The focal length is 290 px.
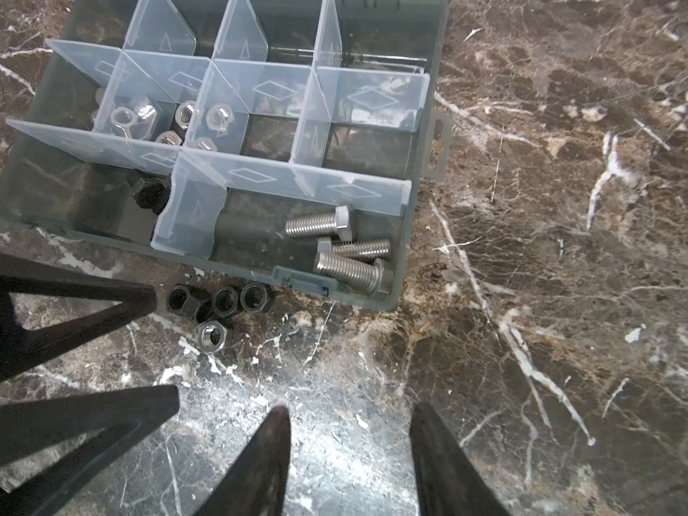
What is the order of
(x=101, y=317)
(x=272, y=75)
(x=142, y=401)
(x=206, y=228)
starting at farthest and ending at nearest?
(x=206, y=228)
(x=272, y=75)
(x=101, y=317)
(x=142, y=401)

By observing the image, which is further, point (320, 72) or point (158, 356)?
point (158, 356)

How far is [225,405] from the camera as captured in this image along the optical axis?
212 millimetres

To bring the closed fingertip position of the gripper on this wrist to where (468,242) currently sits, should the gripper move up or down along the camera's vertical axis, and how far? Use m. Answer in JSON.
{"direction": "up", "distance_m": 0.060}

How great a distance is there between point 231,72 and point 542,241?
0.789ft

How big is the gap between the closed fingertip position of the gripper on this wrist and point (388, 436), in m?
0.117

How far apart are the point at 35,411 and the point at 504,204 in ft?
0.833

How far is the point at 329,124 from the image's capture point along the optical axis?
229 mm

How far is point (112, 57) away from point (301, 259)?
0.654 ft

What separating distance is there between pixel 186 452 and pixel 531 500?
0.227 m

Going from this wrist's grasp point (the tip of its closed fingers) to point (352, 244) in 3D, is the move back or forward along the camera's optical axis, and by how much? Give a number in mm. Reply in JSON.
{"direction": "forward", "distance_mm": 104}

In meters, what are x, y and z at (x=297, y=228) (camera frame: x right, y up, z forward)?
(-0.033, 0.020, 0.209)

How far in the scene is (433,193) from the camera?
0.705 ft

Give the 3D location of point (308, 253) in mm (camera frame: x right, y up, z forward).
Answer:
(-26, 3, 221)

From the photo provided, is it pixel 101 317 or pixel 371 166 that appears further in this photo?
pixel 371 166

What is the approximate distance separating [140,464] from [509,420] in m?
0.256

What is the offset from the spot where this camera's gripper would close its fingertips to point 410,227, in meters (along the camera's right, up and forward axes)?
(0.037, 0.066, 0.071)

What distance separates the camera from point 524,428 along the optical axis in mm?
179

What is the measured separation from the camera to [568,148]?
205 mm

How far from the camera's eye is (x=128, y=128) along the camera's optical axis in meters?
0.224

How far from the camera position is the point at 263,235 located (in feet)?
0.754

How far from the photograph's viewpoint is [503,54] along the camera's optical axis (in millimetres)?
226

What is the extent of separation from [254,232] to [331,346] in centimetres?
10.2

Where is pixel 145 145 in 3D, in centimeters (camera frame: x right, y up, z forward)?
(-13.0, 6.9, 19.2)

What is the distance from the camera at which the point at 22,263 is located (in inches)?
5.56

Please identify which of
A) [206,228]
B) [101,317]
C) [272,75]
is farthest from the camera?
[206,228]

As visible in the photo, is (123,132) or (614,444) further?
(123,132)
